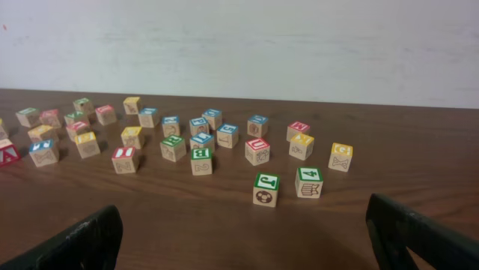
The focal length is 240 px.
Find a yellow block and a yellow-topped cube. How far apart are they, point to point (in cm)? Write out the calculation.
Yellow block: pixel (301, 139), depth ≈ 40.1 cm
Yellow-topped cube: pixel (341, 150), depth ≈ 37.4 cm
Offset across the image ≈ 5.7 cm
Depth offset = 40.1 − 37.4 = 2.7 cm
Total distance = √(offset across the image² + depth offset²) = √(5.7² + 2.7²) = 6.3 cm
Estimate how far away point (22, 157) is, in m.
0.416
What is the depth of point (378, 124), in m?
0.510
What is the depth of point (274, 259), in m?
0.258
